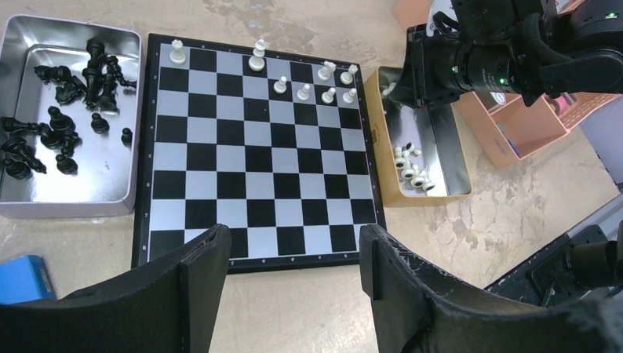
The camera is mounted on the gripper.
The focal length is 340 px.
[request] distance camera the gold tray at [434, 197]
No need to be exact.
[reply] The depth is 0.42 meters.
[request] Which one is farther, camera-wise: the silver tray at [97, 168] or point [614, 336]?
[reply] I'd go with the silver tray at [97, 168].
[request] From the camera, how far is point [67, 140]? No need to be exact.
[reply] About 0.34 meters.
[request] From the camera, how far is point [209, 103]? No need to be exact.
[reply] The depth is 0.39 meters.
